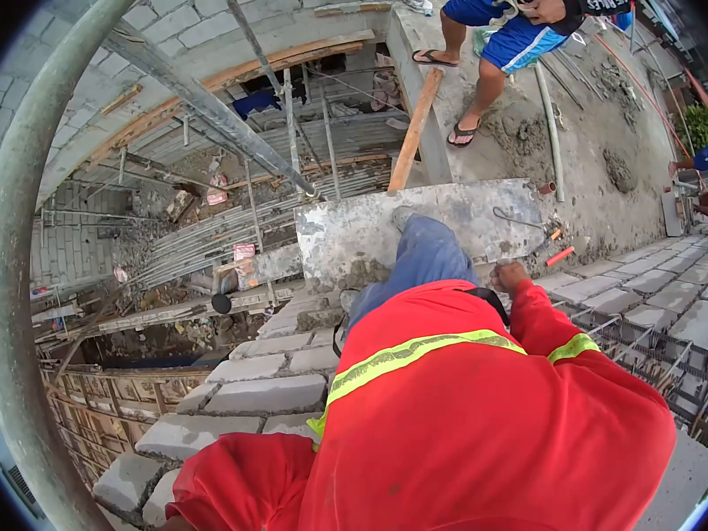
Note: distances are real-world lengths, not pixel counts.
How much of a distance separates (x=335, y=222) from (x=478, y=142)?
35.69 inches

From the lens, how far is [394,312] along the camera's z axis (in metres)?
0.41

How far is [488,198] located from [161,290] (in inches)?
207.95

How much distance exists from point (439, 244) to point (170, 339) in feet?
19.65

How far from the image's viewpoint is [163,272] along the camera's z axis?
13.624 ft

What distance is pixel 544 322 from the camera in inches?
13.49

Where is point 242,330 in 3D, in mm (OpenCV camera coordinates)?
(-2274, 1313, 5068)

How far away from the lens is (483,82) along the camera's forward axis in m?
0.74

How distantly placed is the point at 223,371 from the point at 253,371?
0.17 meters

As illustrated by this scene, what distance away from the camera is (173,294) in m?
4.26

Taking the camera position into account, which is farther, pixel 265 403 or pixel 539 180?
pixel 539 180

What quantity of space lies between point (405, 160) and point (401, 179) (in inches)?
3.78

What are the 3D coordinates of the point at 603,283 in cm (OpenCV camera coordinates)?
(116.4, 7.6, 86.2)

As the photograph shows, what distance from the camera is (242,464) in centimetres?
18.7

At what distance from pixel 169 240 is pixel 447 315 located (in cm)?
536.7

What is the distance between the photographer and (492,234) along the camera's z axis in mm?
1197

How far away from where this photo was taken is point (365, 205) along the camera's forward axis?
1.20 m

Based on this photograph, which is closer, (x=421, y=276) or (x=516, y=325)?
(x=516, y=325)

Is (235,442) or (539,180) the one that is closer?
(235,442)

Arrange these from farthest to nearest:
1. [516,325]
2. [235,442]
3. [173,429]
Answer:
[173,429] > [516,325] > [235,442]

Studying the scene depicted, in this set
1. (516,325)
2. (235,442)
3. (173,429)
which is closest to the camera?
(235,442)

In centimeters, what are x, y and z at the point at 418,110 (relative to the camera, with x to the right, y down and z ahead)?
(31.9, -78.1, 117.4)

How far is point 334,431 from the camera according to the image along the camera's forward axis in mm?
238
